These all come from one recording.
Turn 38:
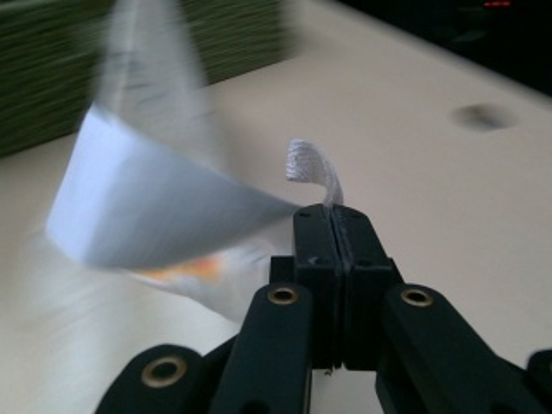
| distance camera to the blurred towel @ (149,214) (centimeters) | 11.5 |
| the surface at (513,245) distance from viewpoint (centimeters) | 27.5 |
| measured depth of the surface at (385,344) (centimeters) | 6.9 |
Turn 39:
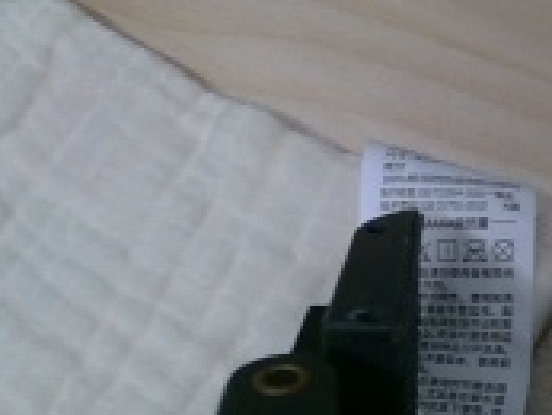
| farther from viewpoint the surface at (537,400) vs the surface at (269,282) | surface at (269,282) |
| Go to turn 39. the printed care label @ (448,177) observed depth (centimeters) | 12.3 |
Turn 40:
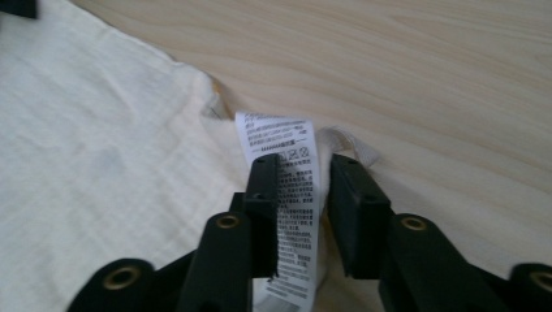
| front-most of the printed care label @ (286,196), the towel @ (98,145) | printed care label |
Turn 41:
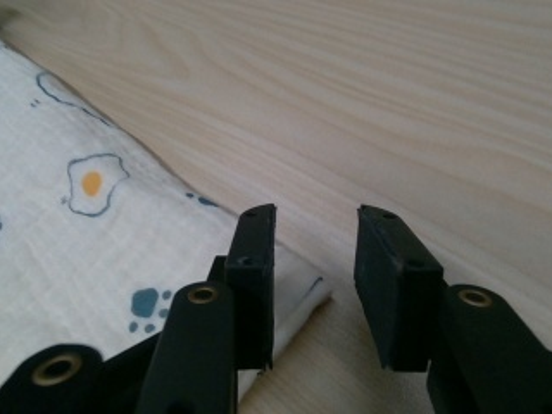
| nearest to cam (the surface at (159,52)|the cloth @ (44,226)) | cloth @ (44,226) |
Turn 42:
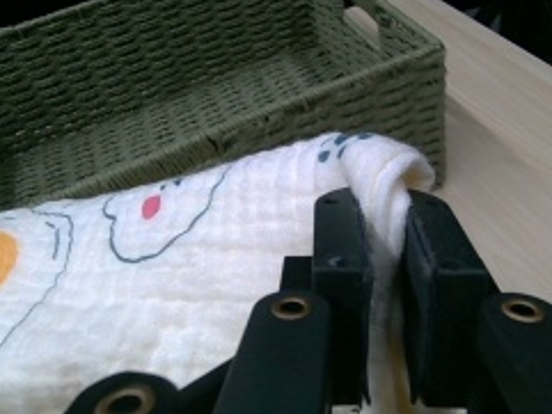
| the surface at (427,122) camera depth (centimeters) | 32.9 |
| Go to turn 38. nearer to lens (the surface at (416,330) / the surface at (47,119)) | surface at (416,330) |
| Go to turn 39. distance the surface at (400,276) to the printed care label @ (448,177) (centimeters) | 5.0 |
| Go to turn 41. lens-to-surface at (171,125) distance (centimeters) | 17.5 |
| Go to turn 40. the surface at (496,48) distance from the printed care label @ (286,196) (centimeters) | 13.5 |
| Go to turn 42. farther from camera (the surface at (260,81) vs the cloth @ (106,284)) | surface at (260,81) |
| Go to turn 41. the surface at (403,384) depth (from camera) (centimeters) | 10.4 |
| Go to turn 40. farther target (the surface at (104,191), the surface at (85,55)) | surface at (85,55) |
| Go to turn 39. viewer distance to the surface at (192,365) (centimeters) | 12.7 |
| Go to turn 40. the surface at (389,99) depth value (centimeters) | 14.2 |
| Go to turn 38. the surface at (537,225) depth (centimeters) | 28.7 |
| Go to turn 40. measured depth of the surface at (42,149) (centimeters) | 17.4 |
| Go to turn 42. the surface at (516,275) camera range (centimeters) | 31.0 |
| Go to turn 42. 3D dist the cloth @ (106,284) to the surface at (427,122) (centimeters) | 23.7 |
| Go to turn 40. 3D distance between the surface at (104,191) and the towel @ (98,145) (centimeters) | 3.3 |
